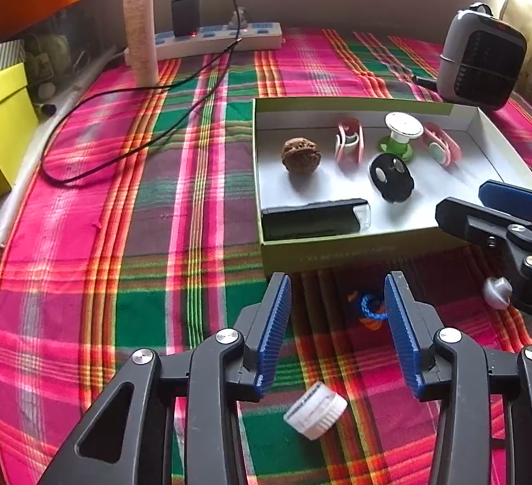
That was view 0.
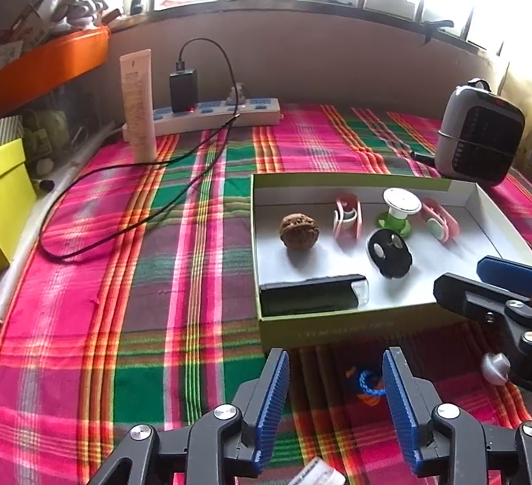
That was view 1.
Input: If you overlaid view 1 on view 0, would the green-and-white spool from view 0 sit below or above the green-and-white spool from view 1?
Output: Above.
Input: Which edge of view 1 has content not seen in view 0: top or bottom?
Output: Top.
